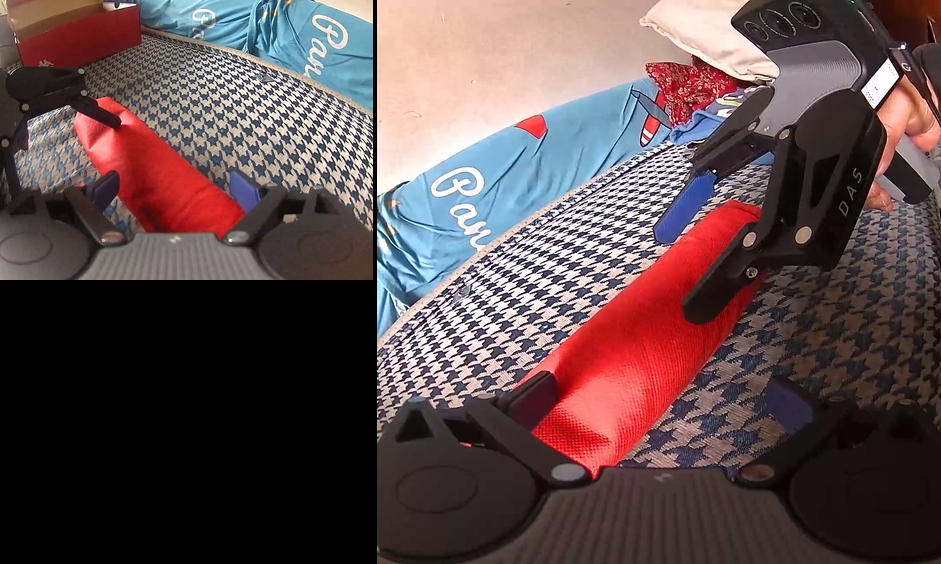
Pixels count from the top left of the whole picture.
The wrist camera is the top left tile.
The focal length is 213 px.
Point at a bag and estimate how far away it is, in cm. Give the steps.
Position in the image: (153, 164)
Edges: (124, 206), (173, 149)
Size in pixels = sqrt((173 - 124)**2 + (206 - 149)**2) = 75 px
True size ~ 6.7 cm
Depth = focal length * true size / size in pixels = 213 * 6.7 / 75 = 19.0 cm
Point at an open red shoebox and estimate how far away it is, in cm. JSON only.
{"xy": [78, 38], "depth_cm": 44.6}
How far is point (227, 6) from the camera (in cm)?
45.5
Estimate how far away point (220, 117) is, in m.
0.31
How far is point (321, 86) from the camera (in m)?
0.33
